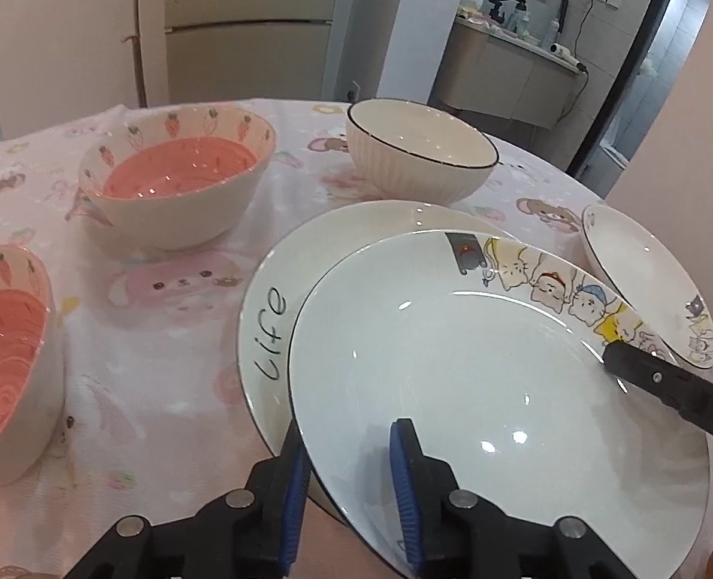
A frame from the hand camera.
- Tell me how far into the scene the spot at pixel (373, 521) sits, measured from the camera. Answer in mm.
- 93 millimeters, roughly.
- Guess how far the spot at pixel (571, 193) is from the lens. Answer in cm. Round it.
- Estimated at 37 centimeters.
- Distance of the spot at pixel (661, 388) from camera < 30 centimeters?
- Yep.
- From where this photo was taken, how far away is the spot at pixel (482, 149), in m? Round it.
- 0.26 meters or so.
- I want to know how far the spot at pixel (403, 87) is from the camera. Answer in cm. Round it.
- Roughly 122 centimeters from the viewpoint.
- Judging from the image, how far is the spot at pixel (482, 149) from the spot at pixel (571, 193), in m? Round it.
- About 0.19 meters.
